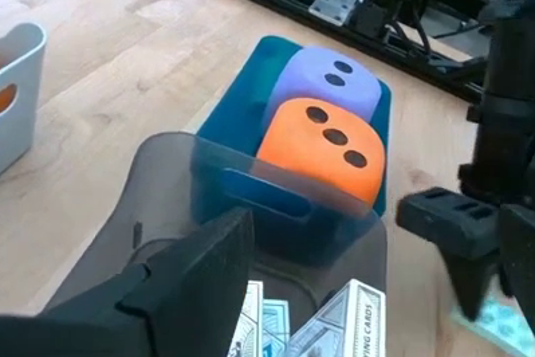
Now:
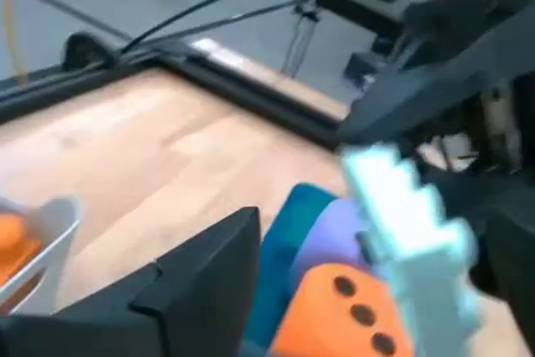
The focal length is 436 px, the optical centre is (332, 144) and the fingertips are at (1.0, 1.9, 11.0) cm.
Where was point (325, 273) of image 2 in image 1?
[298, 104]
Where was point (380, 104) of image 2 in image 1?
out of view
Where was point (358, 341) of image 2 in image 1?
[333, 156]
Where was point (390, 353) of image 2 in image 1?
[362, 165]
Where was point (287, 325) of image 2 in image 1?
[268, 142]
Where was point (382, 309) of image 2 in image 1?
[353, 133]
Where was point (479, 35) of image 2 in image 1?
out of view
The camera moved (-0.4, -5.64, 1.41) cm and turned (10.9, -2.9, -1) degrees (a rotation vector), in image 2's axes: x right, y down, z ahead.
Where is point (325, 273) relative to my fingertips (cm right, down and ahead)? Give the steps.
Same point in image 1: (298, 104)
Lens distortion: small
With the camera's turn undone = (298, 104) rotated by (-10.9, 2.9, 1) degrees = (320, 187)
Parallax in y = 187 - 273 = -86 px
Pixels from centre = 187 - 144 = 43 px
Depth = (focal length · move down - pixels from centre · move ahead) / parallax = (436 · (-5.64) - 43 · 1.41) / (-86) = (-2459.04 - 60.63) / (-86) = -2519.67 / (-86) = 29.3 cm
Right of the camera = (x - centre x) · depth / focal length = (325 - 332) · 29.3 / 436 = -0.5 cm
Down from the camera = (y - centre y) · depth / focal length = (273 - 144) · 29.3 / 436 = 8.7 cm
Offset = (right, down, depth) - fingertips = (-0.5, 8.7, 29.3) - (1.0, 1.9, 11.0) = (-1.5, 6.8, 18.3) cm
Between the fingers? no
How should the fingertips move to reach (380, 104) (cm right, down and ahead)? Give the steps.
Same point in image 1: out of view, so can't triangulate
Depth ≈ 12.9 cm
Right of the camera = (x - centre x) · depth / focal length = (380 - 332) · 12.9 / 436 = 1.4 cm
Down from the camera = (y - centre y) · depth / focal length = (104 - 144) · 12.9 / 436 = -1.2 cm
Offset = (right, down, depth) - fingertips = (1.4, -1.2, 12.9) - (1.0, 1.9, 11.0) = (0.4, -3.1, 1.9) cm
Between the fingers? no
